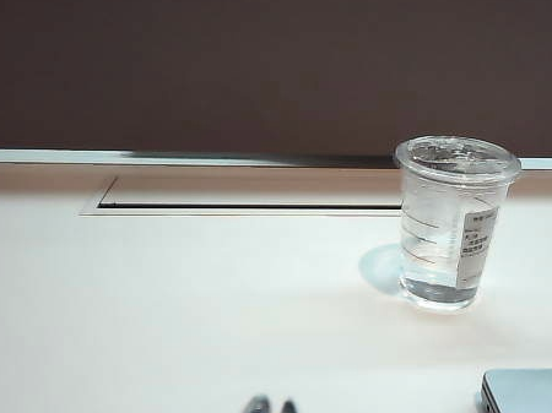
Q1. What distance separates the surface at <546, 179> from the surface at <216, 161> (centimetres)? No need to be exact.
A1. ~46cm.

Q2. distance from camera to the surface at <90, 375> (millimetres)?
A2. ~386mm.

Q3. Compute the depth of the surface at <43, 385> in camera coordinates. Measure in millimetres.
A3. ~379mm.

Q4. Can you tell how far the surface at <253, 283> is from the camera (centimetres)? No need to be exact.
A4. ~49cm.

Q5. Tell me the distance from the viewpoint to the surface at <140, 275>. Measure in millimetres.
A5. ~505mm.

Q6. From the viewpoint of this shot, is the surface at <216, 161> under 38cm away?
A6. No.

